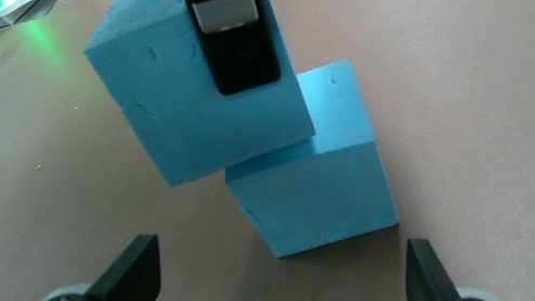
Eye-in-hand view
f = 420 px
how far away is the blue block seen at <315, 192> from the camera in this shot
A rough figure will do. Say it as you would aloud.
eighteen centimetres
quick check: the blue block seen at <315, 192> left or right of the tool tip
right
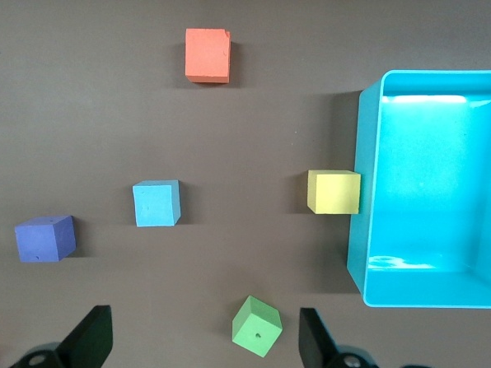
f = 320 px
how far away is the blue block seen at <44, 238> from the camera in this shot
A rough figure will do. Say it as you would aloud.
forty-nine centimetres
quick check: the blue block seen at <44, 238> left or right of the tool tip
left
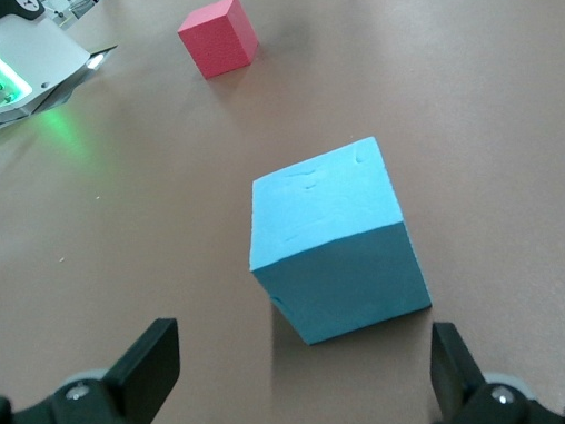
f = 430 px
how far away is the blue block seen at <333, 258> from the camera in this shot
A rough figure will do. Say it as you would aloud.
seventeen centimetres
